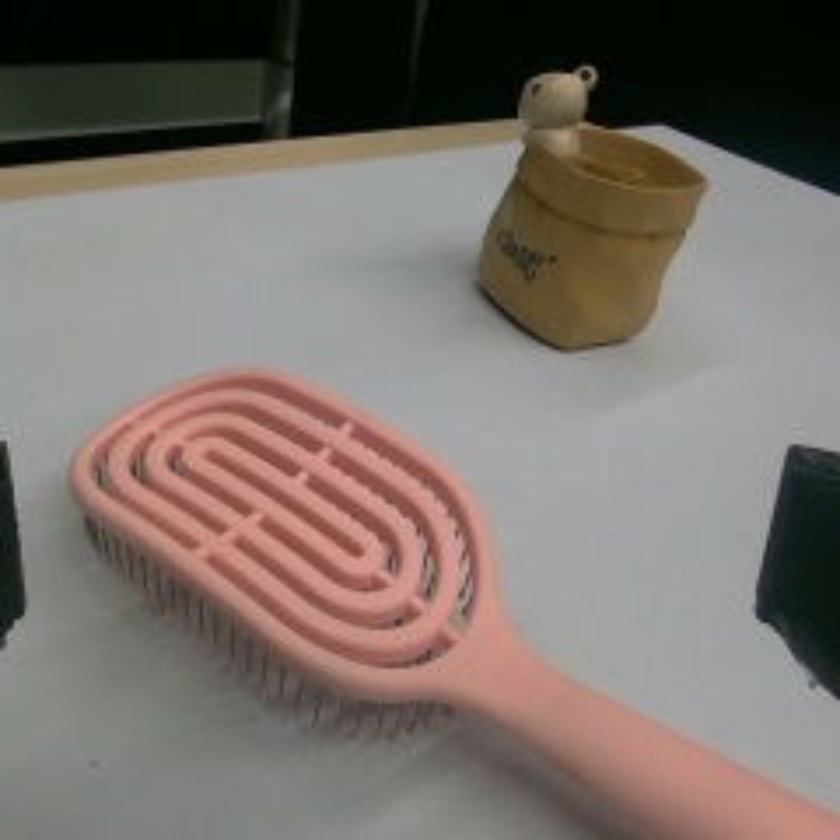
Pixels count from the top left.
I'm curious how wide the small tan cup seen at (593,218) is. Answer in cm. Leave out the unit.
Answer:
7.5
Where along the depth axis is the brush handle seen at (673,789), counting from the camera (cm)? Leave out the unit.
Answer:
15.4
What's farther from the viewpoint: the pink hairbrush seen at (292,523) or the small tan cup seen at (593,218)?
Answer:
small tan cup
